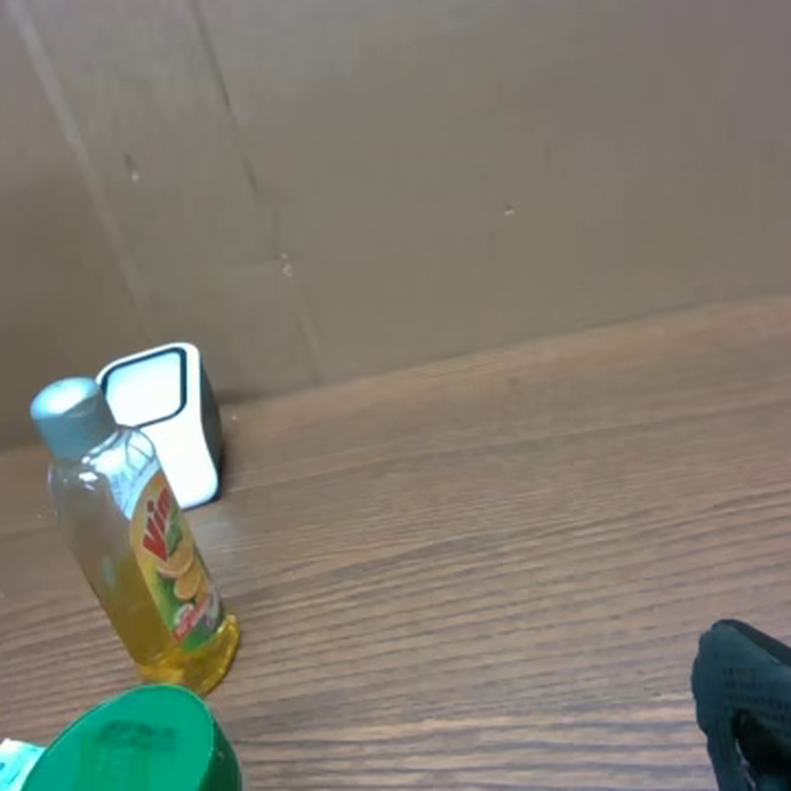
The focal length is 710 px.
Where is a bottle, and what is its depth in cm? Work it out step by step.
Position in the image: (121, 517)
Edges: (80, 562), (181, 513)
Apparent span = √((181 − 80)² + (562 − 513)²) = 112 px
Real span ≈ 4.9 cm
Distance from the camera = focal length × real span ÷ apparent span = 710 × 4.9 ÷ 112 = 31.1 cm
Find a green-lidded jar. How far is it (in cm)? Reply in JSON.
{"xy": [146, 745], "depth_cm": 22.6}
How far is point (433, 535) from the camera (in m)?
0.417
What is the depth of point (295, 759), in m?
0.305
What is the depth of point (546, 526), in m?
0.395
